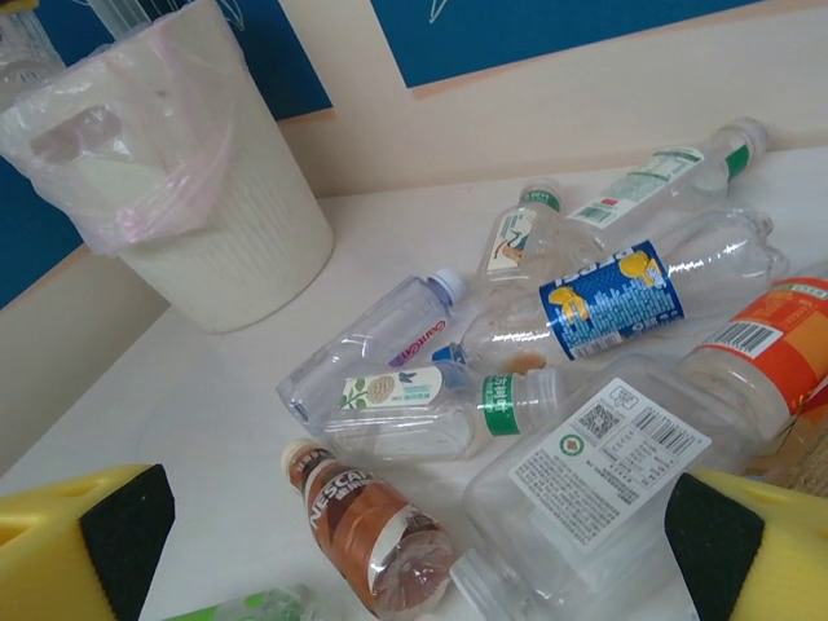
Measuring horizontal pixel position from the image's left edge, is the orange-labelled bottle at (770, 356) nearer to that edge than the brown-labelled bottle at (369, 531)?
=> no
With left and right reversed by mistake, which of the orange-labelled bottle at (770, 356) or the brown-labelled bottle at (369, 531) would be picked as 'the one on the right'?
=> the brown-labelled bottle
